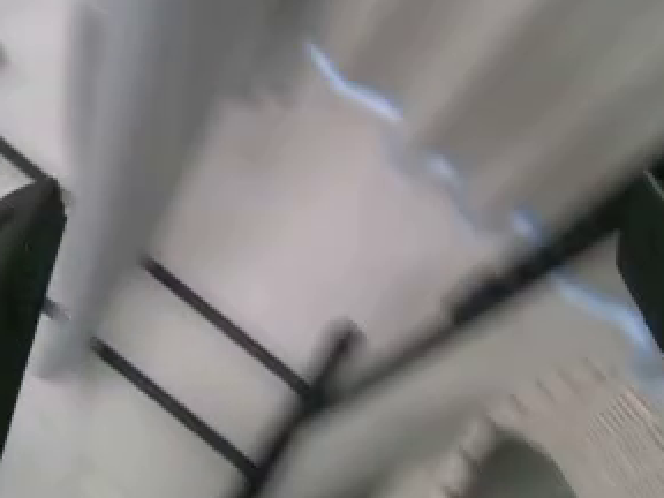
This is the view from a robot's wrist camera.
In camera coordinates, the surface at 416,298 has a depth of 129.6cm.
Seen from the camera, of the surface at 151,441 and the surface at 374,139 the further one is the surface at 374,139.
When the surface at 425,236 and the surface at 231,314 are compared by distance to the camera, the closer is the surface at 231,314.
